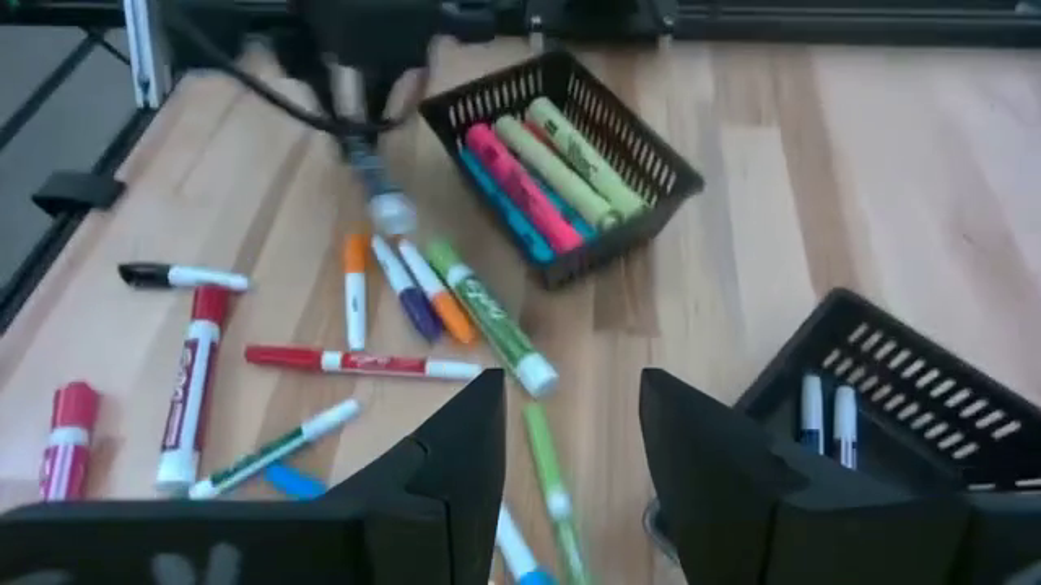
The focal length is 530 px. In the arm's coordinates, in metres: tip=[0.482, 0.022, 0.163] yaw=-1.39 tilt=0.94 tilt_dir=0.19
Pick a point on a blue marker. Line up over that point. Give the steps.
Blue marker: pixel (810, 415)
Going straight down, the gripper lands at: (549, 532)
Error right in the picture ≈ 0.134 m
Error up in the picture ≈ 0.053 m
Picture right, in the arm's axes = (cos(yaw), sin(yaw)) = (cos(-1.39), sin(-1.39)) = (0.180, -0.984)
Picture up, in the arm's axes = (-sin(yaw), cos(yaw)) = (0.984, 0.180)
Move = error right · picture right + error up · picture up = 0.134 · (0.180, -0.984) + 0.053 · (0.984, 0.180) = (0.076, -0.122) m
Goal = tip + move = (0.482, 0.022) + (0.076, -0.122) = (0.558, -0.100) m
Length of the move = √(0.076² + (-0.122)²) = 0.144 m
Lined up already (within 0.02 m)? 0.144 ≥ 0.02, so no
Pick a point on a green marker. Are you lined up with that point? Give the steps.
Green marker: pixel (529, 366)
Going straight down, the gripper lands at: (549, 532)
Error right in the picture ≈ -0.009 m
Error up in the picture ≈ 0.080 m
Picture right, in the arm's axes = (cos(yaw), sin(yaw)) = (cos(-1.39), sin(-1.39)) = (0.180, -0.984)
Picture up, in the arm's axes = (-sin(yaw), cos(yaw)) = (0.984, 0.180)
Move = error right · picture right + error up · picture up = -0.009 · (0.180, -0.984) + 0.080 · (0.984, 0.180) = (0.077, 0.023) m
Goal = tip + move = (0.482, 0.022) + (0.077, 0.023) = (0.559, 0.045) m
Length of the move = √(0.077² + 0.023²) = 0.080 m
Lined up (within 0.02 m)? 0.080 ≥ 0.02, so no
